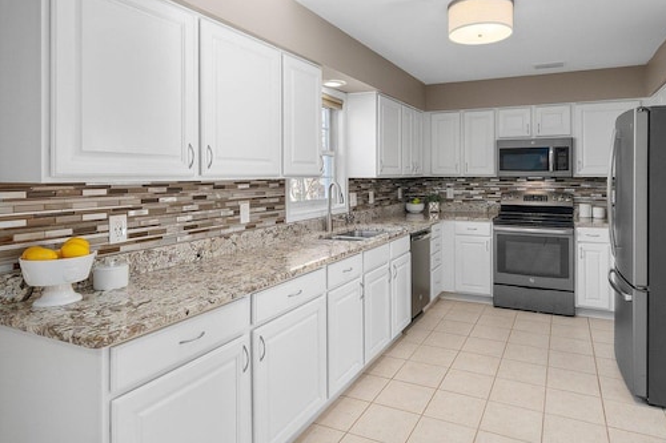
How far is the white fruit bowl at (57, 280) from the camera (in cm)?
144.2
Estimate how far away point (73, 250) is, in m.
1.485
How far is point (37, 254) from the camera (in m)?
1.432
